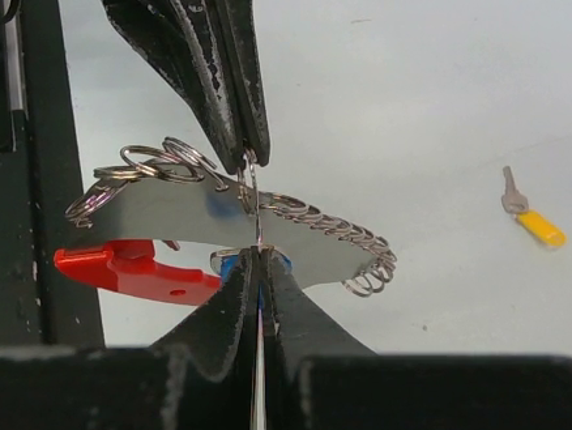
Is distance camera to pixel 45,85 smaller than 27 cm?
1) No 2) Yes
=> 1
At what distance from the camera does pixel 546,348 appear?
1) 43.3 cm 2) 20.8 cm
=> 1
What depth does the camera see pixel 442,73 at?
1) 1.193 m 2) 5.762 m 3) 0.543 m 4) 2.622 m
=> 3
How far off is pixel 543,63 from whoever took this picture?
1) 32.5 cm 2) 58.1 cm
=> 2
